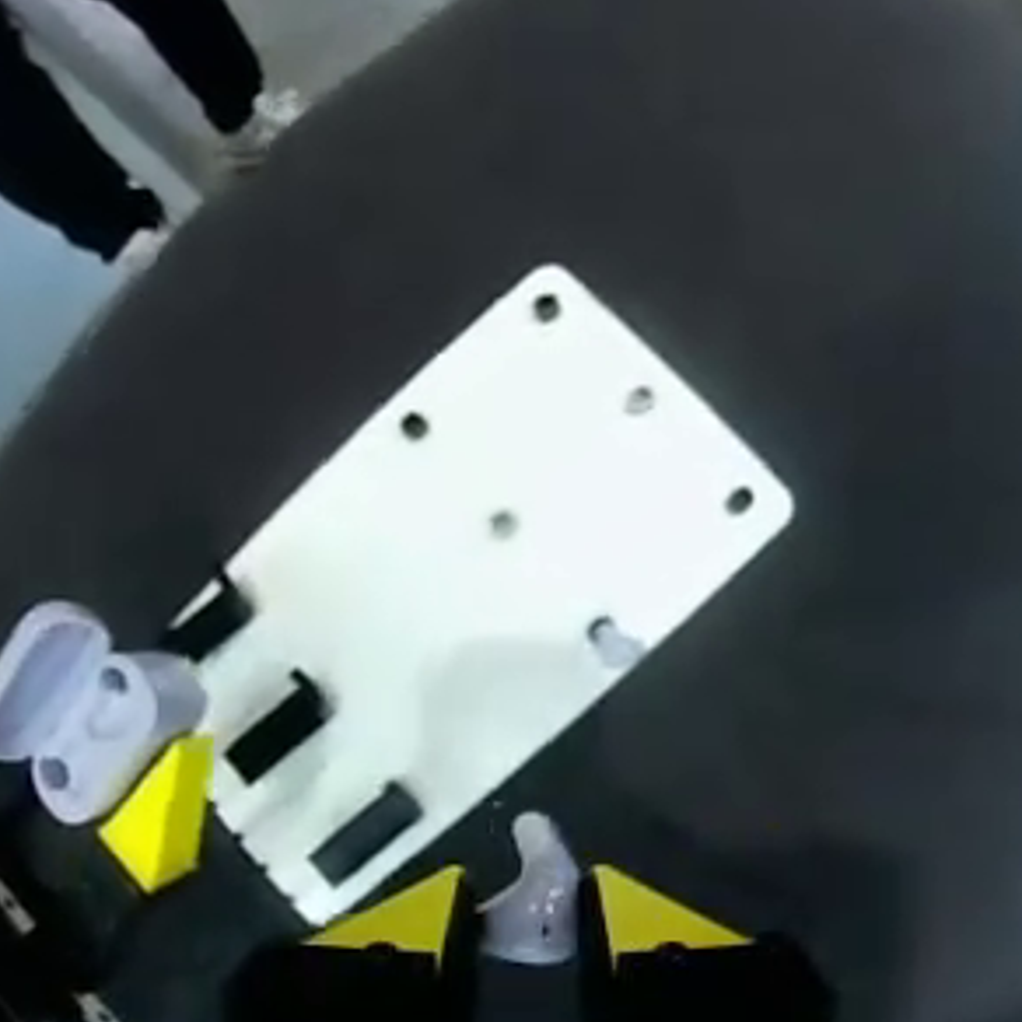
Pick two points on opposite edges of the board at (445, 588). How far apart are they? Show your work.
Real span: about 16.0 cm
Opposite edges: (329, 460), (568, 725)
Span in pixels = sqrt((568 - 329)^2 + (725 - 460)^2) = 357 px
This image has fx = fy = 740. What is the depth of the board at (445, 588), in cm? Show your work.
Distance from the camera = focal length * real span / span in pixels = 740 * 16.0 / 357 = 33.2 cm
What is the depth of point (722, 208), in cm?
31.2
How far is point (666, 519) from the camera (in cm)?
30.6
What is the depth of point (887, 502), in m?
0.302
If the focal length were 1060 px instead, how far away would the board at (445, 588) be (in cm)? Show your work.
Distance from the camera = focal length * real span / span in pixels = 1060 * 16.0 / 357 = 47.5 cm
